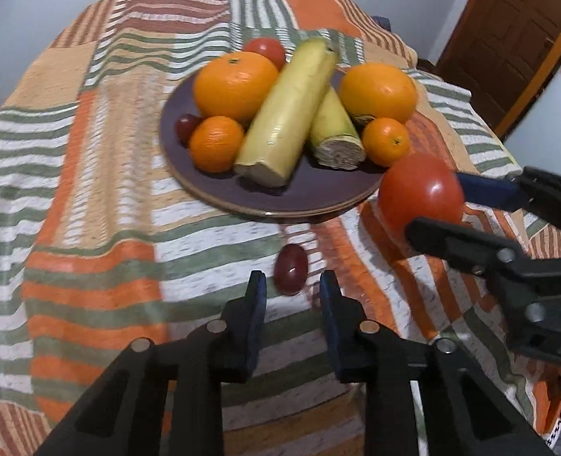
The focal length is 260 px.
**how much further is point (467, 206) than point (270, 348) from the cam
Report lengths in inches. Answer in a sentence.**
The additional distance from the camera to point (467, 206), beyond point (270, 348), is 2.2 inches.

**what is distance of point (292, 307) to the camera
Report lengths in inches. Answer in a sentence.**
Point (292, 307) appears at a camera distance of 5.1 inches.

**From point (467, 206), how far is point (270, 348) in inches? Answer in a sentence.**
Taking depth into account, point (467, 206) and point (270, 348) are 7.3 inches apart.

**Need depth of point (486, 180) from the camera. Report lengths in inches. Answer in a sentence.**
From where the picture was taken, point (486, 180) is about 4.3 inches away.

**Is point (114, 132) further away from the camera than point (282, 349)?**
yep

